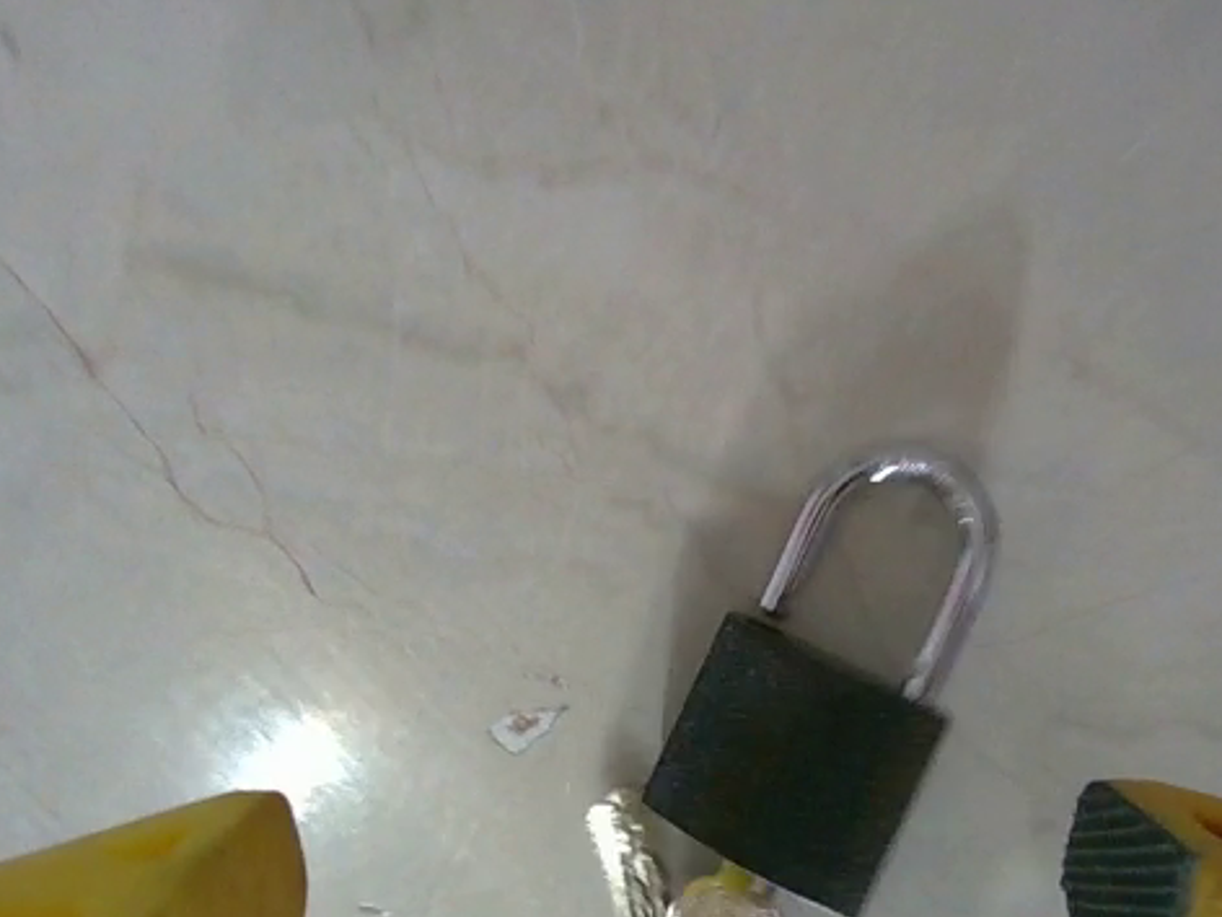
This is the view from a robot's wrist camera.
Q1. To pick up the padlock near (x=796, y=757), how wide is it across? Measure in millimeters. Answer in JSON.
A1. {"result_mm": 30}

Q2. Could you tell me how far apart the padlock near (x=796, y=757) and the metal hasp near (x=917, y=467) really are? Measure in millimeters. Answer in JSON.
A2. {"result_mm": 42}

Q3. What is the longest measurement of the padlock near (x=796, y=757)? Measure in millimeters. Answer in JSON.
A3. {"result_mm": 59}

